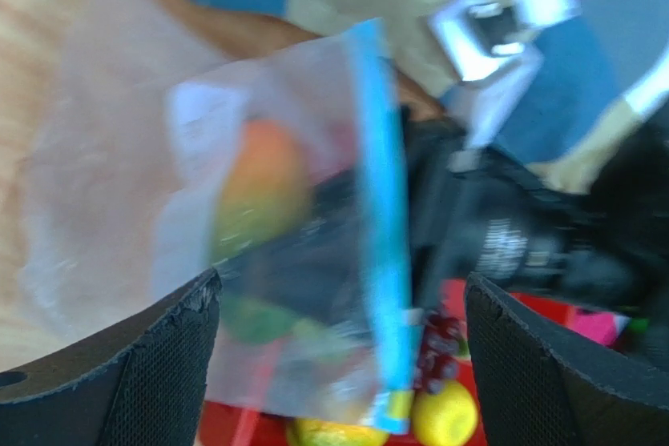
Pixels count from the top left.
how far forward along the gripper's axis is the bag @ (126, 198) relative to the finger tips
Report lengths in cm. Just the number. 16
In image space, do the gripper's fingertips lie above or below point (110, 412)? above
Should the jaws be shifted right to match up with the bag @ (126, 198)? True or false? false
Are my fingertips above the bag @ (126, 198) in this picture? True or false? false
